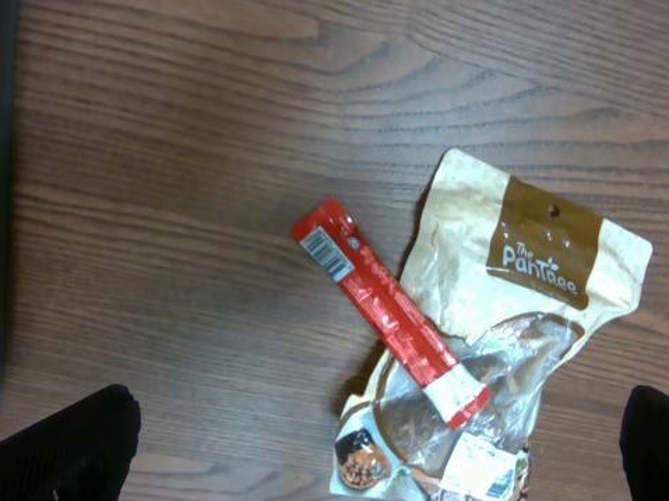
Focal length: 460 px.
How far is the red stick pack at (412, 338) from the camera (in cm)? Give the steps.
Actual size ≈ 15.6 cm
Opposite edges: (310, 212), (473, 414)
Size in pixels = √((473 - 310)² + (414 - 212)²) = 260 px
Distance = focal length · actual size / size in pixels = 460 · 15.6 / 260 = 27.6 cm
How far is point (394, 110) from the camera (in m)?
0.26
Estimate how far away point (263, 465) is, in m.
0.30
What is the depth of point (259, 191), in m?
0.26
